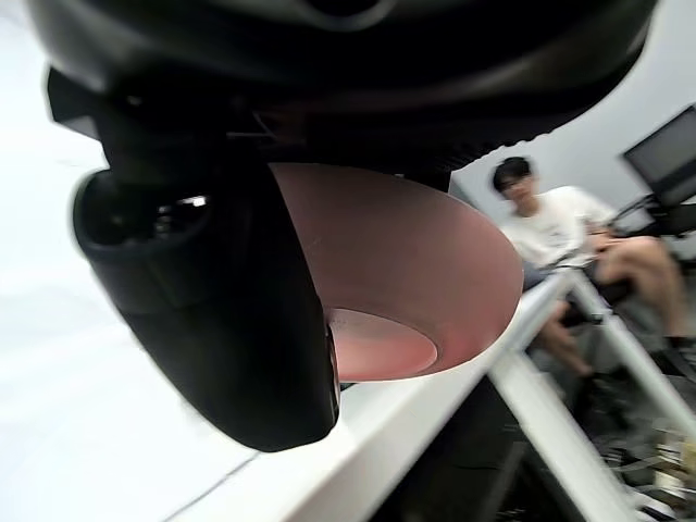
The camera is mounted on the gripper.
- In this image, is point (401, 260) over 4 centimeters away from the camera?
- yes
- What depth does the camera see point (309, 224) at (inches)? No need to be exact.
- 3 inches
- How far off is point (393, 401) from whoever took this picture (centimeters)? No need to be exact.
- 30 centimeters
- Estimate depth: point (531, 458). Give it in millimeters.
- 419 millimeters
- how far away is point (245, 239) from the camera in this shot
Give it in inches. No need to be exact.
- 2 inches
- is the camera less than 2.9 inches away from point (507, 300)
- no
